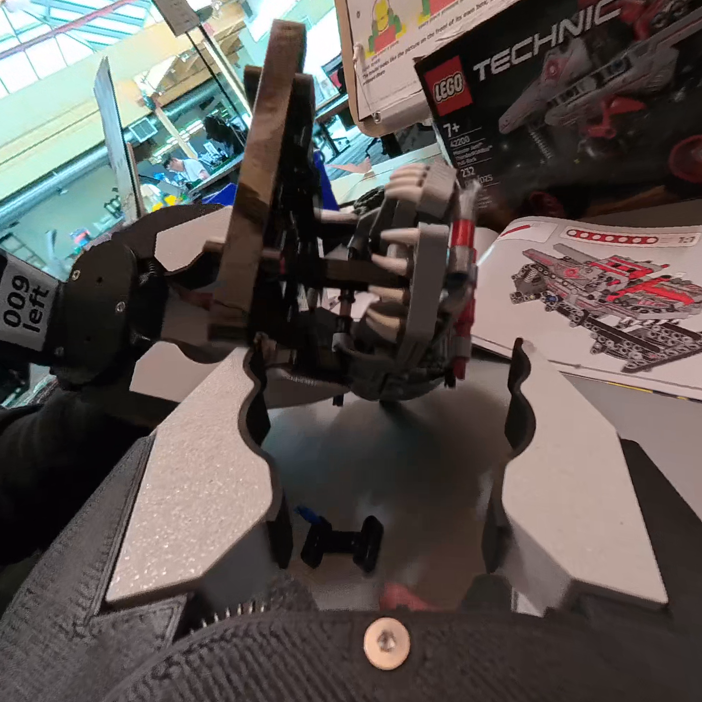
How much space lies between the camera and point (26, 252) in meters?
5.074

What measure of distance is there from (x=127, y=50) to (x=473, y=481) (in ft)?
22.507

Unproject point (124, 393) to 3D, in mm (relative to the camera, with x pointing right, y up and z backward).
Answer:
(-101, -20, -189)

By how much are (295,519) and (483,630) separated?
7.51 inches

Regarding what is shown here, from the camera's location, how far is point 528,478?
7.3 centimetres

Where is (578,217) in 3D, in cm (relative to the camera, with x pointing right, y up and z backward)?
(17.5, 10.1, -28.7)

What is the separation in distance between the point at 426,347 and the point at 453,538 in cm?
9.5

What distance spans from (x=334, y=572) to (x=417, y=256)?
0.153 m

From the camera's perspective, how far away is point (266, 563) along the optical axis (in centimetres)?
7.2

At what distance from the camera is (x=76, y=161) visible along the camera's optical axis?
5.347 meters

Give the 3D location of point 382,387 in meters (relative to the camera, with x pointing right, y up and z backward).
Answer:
(0.014, -0.015, -0.157)

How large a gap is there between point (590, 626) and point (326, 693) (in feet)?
0.123

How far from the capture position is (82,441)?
0.305 meters

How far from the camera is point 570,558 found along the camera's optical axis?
0.058 meters

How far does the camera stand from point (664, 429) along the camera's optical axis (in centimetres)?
14.6

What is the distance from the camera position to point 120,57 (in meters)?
5.279

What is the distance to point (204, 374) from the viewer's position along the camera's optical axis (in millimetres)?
172
